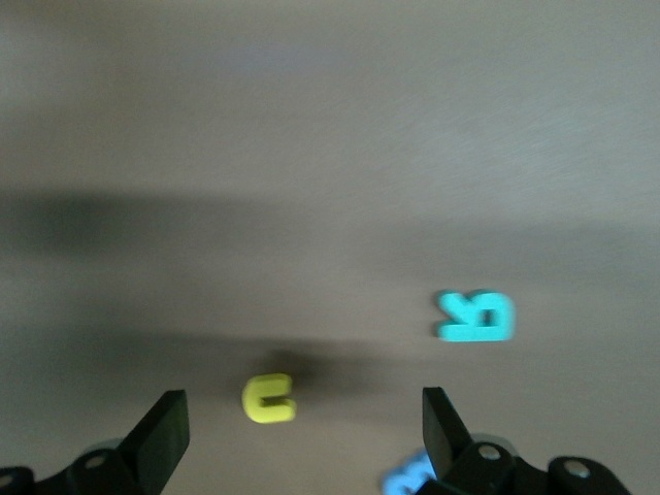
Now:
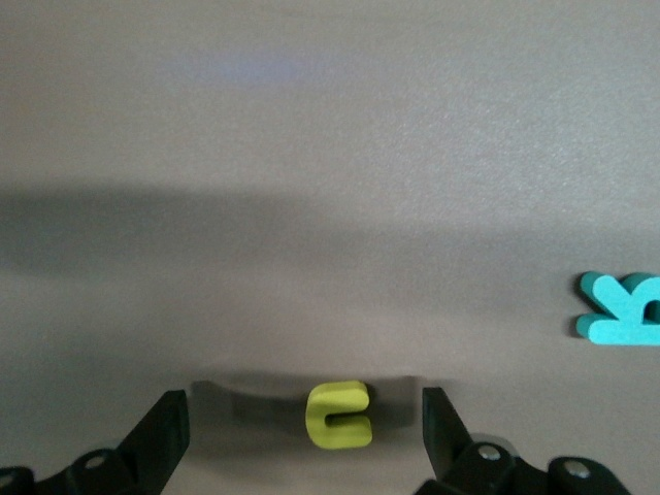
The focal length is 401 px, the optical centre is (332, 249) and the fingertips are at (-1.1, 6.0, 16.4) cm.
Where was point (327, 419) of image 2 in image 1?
[260, 400]
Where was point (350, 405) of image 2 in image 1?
[276, 391]
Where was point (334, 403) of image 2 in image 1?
[265, 389]
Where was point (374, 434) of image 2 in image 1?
[298, 412]
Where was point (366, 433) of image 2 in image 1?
[290, 411]
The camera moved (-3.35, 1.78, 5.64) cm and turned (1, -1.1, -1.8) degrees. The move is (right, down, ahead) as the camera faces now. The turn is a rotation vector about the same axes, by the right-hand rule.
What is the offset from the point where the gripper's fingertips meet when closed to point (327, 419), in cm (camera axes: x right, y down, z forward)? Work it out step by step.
In image 1: (260, 400)
Lens distortion: small
Without the rotation = (260, 400) rotated by (-1, 1.1, 1.8) degrees = (263, 405)
Shift in x = 263 - 327 = -64 px
Pixels from centre = 263 - 332 = -69 px
Depth = (focal length * move right - pixels from centre * move ahead) / shift = (401 * (-3.35) - (-69) * 5.64) / (-64) = (-1343.35 - (-389.16)) / (-64) = -954.19 / (-64) = 14.9 cm
Right of the camera = (x - centre x) * depth / focal length = (327 - 332) * 14.9 / 401 = -0.2 cm
Down from the camera = (y - centre y) * depth / focal length = (419 - 249) * 14.9 / 401 = 6.3 cm
Offset = (right, down, depth) - fingertips = (-0.2, 6.3, 14.9) - (-1.1, 6.0, 16.4) = (0.9, 0.3, -1.5) cm
Would closing now pinch that exact spot? yes
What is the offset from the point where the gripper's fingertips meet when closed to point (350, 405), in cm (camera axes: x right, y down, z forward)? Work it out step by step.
In image 1: (276, 391)
Lens distortion: small
Without the rotation = (276, 391) rotated by (-1, 1.1, 1.8) degrees = (279, 397)
Shift in x = 279 - 350 = -71 px
Pixels from centre = 279 - 332 = -53 px
Depth = (focal length * move right - pixels from centre * move ahead) / shift = (401 * (-3.35) - (-53) * 5.64) / (-71) = (-1343.35 - (-298.92)) / (-71) = -1044.43 / (-71) = 14.7 cm
Right of the camera = (x - centre x) * depth / focal length = (350 - 332) * 14.7 / 401 = 0.7 cm
Down from the camera = (y - centre y) * depth / focal length = (405 - 249) * 14.7 / 401 = 5.7 cm
Offset = (right, down, depth) - fingertips = (0.7, 5.7, 14.7) - (-1.1, 6.0, 16.4) = (1.8, -0.3, -1.7) cm
Would closing now pinch that exact spot? yes
